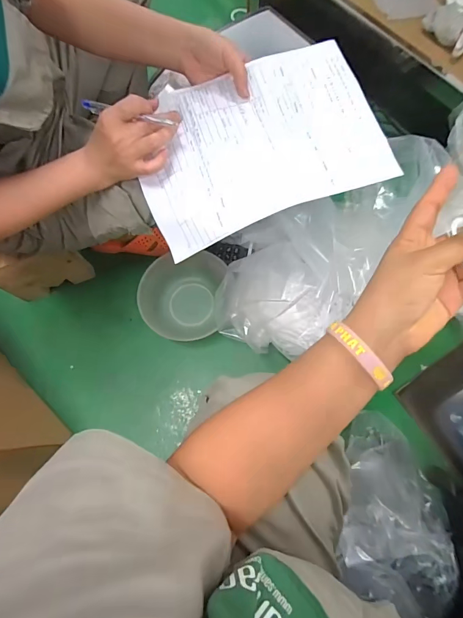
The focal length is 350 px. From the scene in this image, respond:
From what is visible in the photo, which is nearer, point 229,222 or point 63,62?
point 229,222

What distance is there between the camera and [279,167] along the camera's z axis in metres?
0.402

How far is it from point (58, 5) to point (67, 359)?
0.570 meters

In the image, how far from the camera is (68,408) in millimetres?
693

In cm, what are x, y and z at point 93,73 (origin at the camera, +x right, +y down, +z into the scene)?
(-25.0, -42.5, 63.0)

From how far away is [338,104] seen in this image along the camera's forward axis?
0.418m

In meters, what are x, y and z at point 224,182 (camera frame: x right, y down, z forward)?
(-0.008, -0.146, 0.405)

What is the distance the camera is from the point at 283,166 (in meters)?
0.403

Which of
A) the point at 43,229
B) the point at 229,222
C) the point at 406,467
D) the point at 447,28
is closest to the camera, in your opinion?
the point at 229,222

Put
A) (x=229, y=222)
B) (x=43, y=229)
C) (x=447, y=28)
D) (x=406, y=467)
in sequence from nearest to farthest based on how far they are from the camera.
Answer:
(x=229, y=222) → (x=43, y=229) → (x=406, y=467) → (x=447, y=28)

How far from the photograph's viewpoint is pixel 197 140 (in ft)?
1.377

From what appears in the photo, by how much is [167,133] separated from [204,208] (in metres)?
0.091

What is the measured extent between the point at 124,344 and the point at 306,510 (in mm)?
517

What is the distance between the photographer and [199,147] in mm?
418

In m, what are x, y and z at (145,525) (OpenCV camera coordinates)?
(-0.052, 0.129, 0.209)

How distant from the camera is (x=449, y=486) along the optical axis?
54.4cm

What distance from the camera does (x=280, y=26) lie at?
31.13 inches

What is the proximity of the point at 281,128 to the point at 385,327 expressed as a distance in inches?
11.56

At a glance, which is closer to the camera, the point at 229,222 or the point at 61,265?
the point at 229,222

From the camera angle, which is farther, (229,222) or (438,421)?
(438,421)

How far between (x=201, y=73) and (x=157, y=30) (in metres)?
0.070

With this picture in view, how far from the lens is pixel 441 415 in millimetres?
577

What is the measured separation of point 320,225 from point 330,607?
1.476ft
